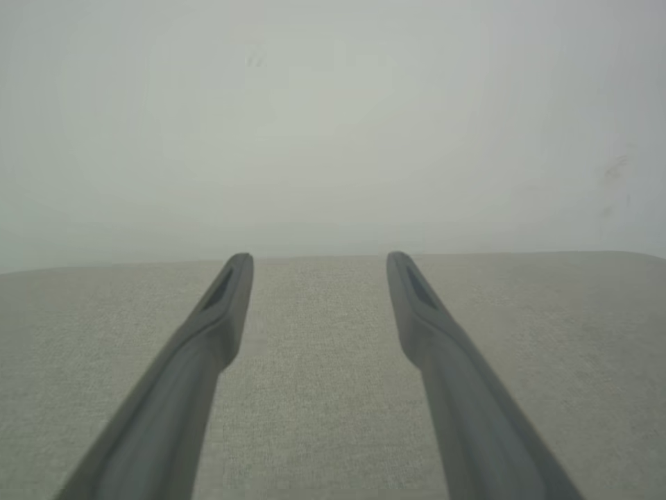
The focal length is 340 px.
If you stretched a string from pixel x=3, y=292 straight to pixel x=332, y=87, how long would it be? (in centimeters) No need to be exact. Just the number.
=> 51
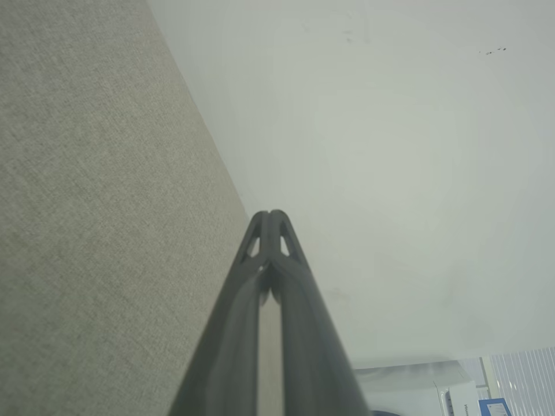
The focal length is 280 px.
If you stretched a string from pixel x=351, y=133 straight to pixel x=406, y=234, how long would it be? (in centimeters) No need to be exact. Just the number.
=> 32
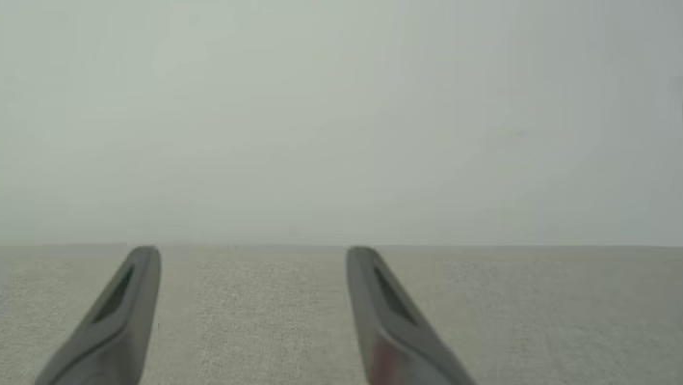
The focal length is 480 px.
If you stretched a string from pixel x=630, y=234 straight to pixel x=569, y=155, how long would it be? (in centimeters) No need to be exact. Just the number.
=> 13
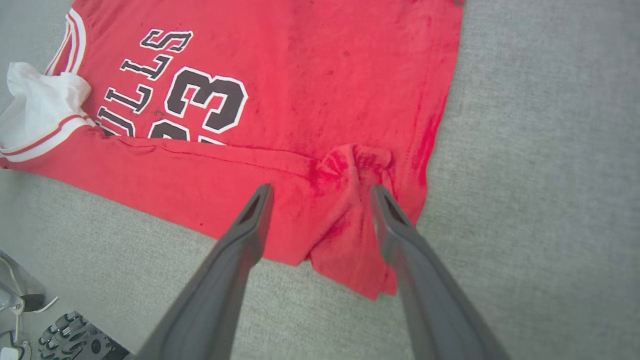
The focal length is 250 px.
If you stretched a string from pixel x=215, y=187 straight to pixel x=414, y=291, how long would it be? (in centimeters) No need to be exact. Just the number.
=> 15
